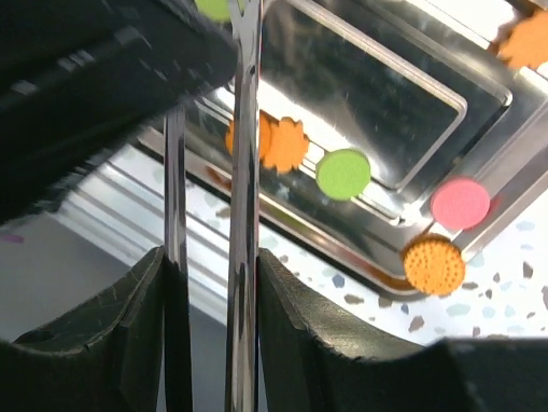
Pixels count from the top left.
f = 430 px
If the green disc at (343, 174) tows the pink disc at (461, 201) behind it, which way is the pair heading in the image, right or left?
left
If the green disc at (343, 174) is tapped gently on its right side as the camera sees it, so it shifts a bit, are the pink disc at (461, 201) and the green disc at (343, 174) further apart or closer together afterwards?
further apart
